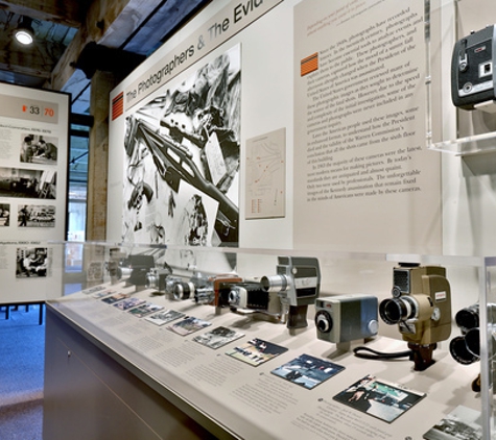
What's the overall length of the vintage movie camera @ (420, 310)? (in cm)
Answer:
23.4 centimetres.
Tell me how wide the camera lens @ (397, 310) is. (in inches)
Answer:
2.0 inches.
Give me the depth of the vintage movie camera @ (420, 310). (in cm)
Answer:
134.2 centimetres.
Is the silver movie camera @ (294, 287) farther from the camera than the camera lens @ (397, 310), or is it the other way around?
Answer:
The silver movie camera.
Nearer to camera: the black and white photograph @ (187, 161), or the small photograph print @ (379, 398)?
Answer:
The small photograph print.
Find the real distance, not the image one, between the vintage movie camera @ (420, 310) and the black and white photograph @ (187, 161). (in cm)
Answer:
199.0 centimetres.
